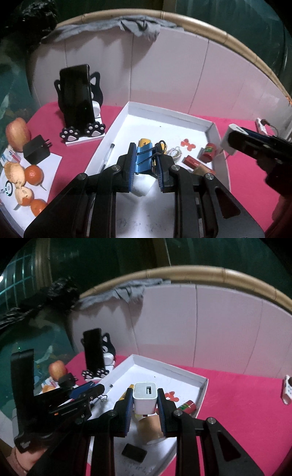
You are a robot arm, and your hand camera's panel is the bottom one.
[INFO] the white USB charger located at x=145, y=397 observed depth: 0.11 m.
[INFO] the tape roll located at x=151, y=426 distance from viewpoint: 0.18 m.
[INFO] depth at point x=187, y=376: 0.29 m.
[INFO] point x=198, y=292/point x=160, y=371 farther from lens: Point x=160, y=371.
